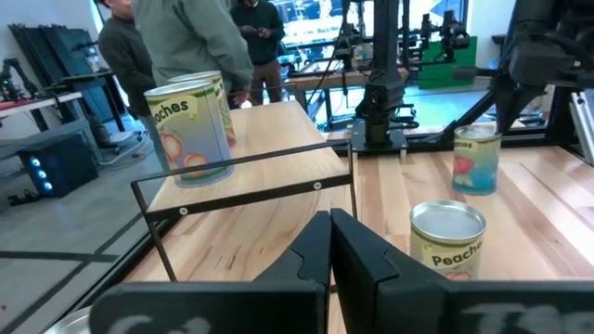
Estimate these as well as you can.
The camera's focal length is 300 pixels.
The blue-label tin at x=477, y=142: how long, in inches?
~4.5 in
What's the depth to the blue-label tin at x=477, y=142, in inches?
~18.4 in
